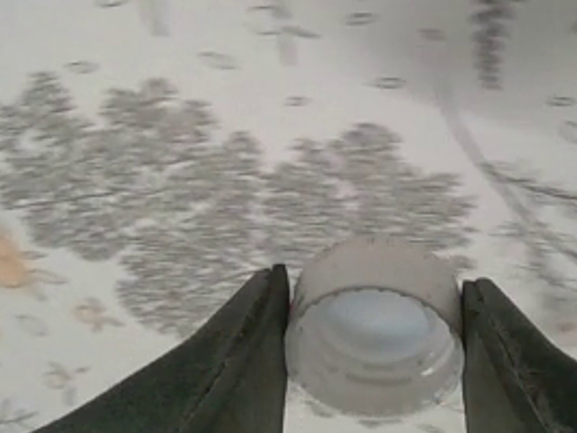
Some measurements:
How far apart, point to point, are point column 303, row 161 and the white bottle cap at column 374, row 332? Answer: 6.8 centimeters
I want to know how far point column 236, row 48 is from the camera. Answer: 18.9 centimeters
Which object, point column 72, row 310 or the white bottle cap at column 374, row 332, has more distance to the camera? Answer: point column 72, row 310
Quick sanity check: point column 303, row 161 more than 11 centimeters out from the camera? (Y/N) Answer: Y
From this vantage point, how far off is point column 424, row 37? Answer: 17.7 centimeters
